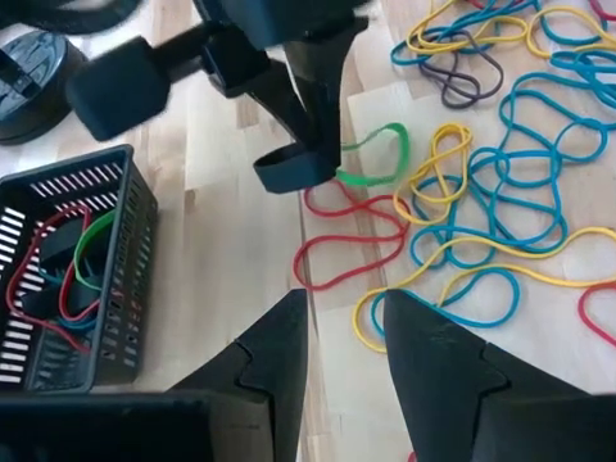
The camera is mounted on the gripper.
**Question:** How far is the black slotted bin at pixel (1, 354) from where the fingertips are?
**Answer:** about 26.1 centimetres

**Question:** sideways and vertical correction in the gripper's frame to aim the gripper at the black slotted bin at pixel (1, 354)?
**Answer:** 20.6 centimetres to the left, 10.5 centimetres down

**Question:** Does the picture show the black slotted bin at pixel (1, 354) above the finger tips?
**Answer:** no

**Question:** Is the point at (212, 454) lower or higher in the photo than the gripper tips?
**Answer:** lower

